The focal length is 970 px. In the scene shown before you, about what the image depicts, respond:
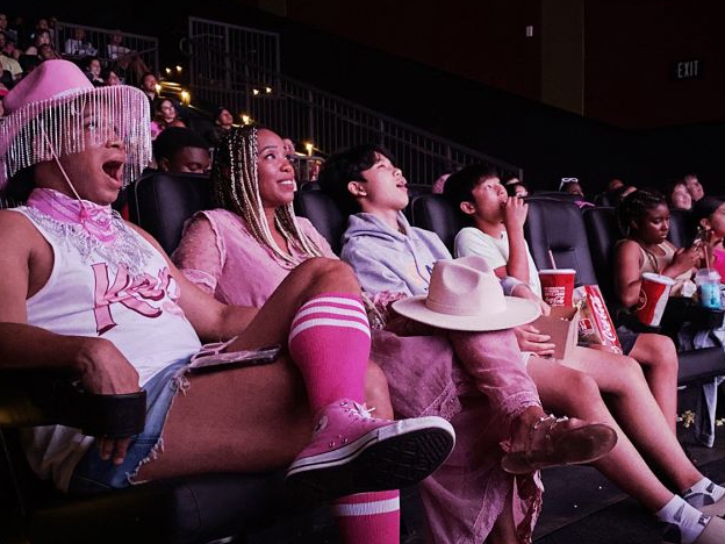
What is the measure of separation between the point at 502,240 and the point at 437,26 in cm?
719

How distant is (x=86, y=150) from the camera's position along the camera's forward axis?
5.90 feet

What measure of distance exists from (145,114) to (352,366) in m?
0.70

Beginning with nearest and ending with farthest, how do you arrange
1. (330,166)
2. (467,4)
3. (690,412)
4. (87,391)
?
(87,391) < (330,166) < (690,412) < (467,4)

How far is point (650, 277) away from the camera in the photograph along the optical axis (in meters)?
2.95

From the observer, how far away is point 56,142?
1792 mm

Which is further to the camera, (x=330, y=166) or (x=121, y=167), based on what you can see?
(x=330, y=166)

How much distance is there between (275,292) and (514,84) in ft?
26.0

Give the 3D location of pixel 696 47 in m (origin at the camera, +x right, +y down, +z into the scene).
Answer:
(2.74, -1.85, 7.84)

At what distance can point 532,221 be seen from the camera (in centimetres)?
332

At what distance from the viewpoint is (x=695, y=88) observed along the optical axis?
7899mm

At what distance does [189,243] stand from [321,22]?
30.1 ft

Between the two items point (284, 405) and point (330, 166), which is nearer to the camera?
point (284, 405)

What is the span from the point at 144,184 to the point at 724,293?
190 cm

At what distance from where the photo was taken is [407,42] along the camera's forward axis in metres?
10.1

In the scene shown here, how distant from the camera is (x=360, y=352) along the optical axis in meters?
1.56

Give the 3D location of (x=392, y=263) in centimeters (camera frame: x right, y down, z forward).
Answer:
(7, -2, 239)

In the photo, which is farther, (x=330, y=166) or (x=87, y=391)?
(x=330, y=166)

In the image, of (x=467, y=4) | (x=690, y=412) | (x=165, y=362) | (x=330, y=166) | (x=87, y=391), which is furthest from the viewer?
(x=467, y=4)

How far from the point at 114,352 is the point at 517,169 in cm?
790

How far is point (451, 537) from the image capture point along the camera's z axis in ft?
6.44

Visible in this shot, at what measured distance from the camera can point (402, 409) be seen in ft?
6.29

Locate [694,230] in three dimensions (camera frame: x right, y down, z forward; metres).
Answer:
(1.38, -0.17, 3.95)
